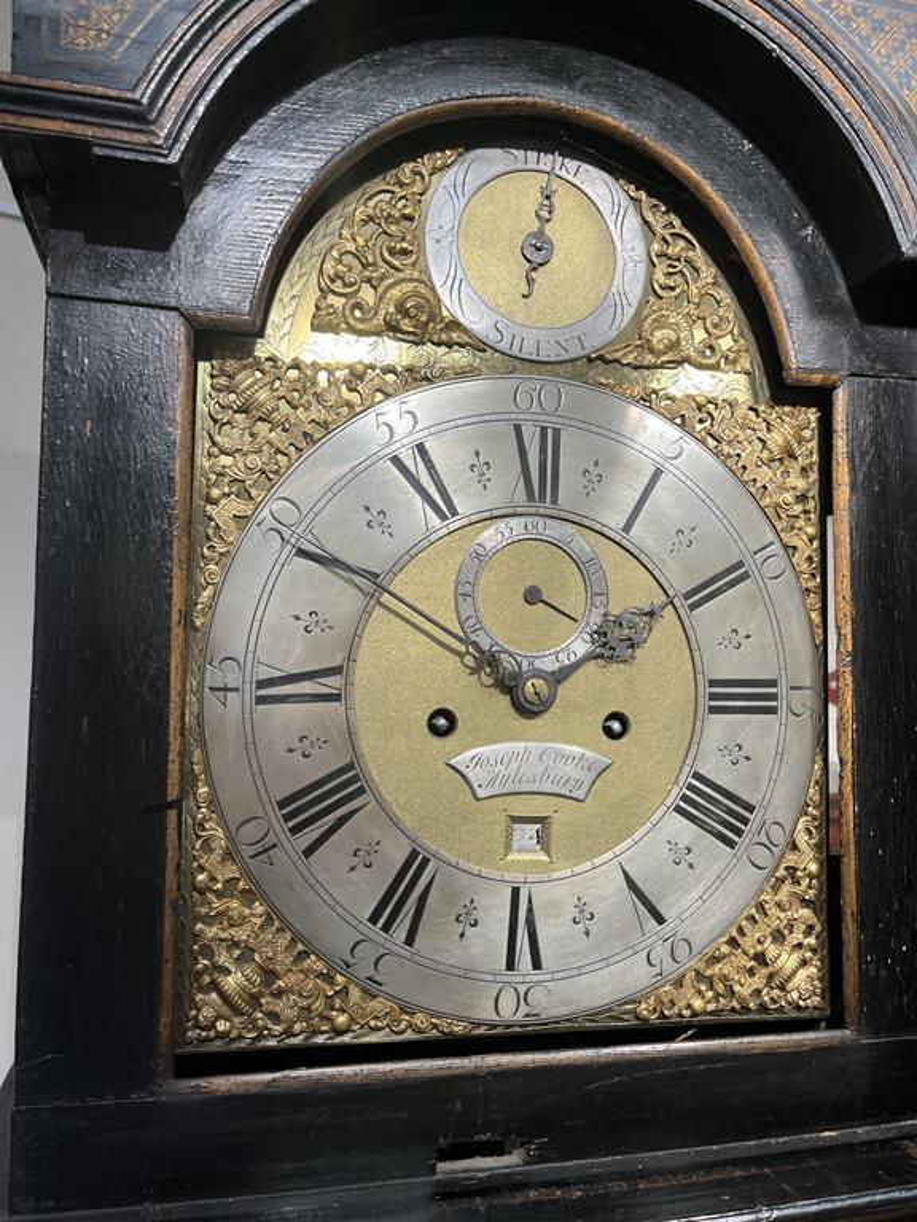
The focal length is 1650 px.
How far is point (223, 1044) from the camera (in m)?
0.69
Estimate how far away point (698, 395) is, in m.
0.76
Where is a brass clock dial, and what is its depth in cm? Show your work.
Location: (456, 716)
Edge pixels: (508, 1022), (513, 377)
Span in the image = sqrt((513 - 508)**2 + (1022 - 377)**2) = 645 px
Real span ~ 28.5 cm
Distance = focal length * real span / span in the image = 1650 * 28.5 / 645 = 72.9 cm
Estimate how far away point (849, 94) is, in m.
0.73
